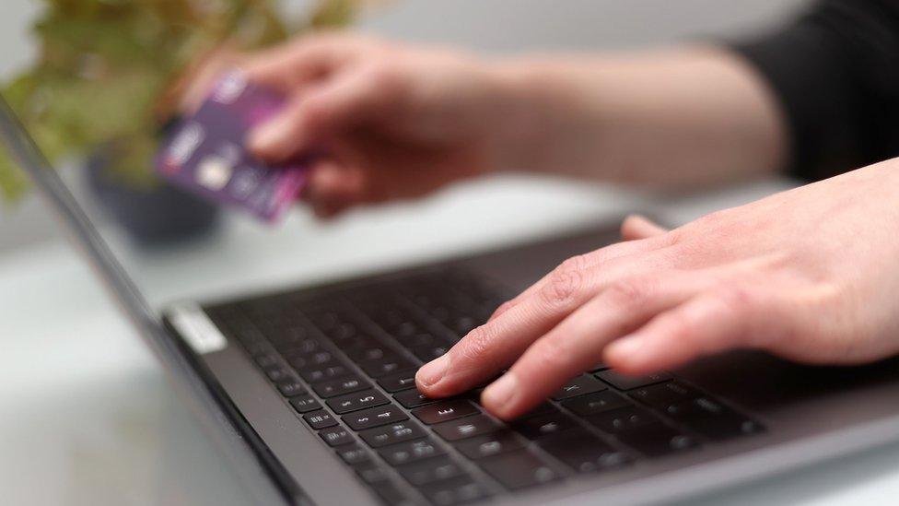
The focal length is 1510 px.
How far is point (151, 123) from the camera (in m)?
0.851
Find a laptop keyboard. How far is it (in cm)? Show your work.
Position in the image: (455, 433)
Edge pixels: (206, 309), (759, 429)
Apparent size = √((759 − 206)² + (429 − 309)²) = 566 px
Physical size ≈ 21.4 cm
Depth = focal length × physical size ÷ apparent size = 1510 × 21.4 ÷ 566 = 57.1 cm
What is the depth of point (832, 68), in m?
0.976
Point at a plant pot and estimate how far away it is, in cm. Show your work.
Position in the image: (149, 207)
Edge pixels: (87, 179), (211, 232)
Apparent size = √((211 − 87)² + (232 − 179)²) = 135 px
Physical size ≈ 8.2 cm
Depth = focal length × physical size ÷ apparent size = 1510 × 8.2 ÷ 135 = 91.7 cm
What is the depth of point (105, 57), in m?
0.840
